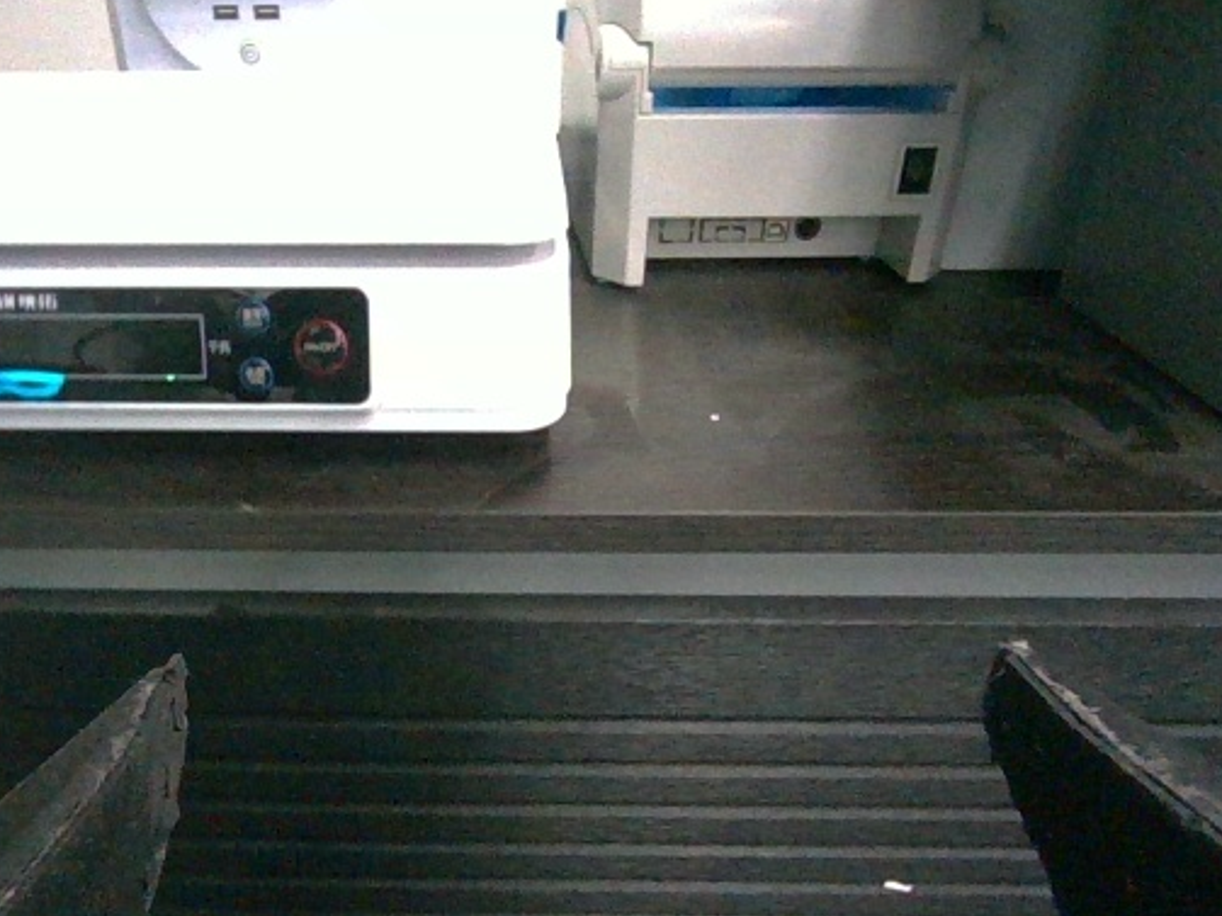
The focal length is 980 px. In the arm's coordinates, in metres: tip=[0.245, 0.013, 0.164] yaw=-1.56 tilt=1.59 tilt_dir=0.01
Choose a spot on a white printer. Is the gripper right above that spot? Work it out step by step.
White printer: at (783, 88)
Going straight down, the gripper lands: below the image
Error right in the image ≈ 0.120 m
Error up in the image ≈ 0.400 m
Image right, in the arm's axes = (cos(yaw), sin(yaw)) = (cos(-1.56), sin(-1.56)) = (0.011, -1.000)
Image up, in the arm's axes = (-sin(yaw), cos(yaw)) = (1.000, 0.011)
Move = error right × image right + error up × image up = 0.120 × (0.011, -1.000) + 0.400 × (1.000, 0.011) = (0.401, -0.116) m
Goal = tip + move = (0.245, 0.013) + (0.401, -0.116) = (0.646, -0.103) m
Distance to move = √(0.401² + (-0.116)²) = 0.417 m
Lined up (within 0.02 m)? 0.417 ≥ 0.02, so no
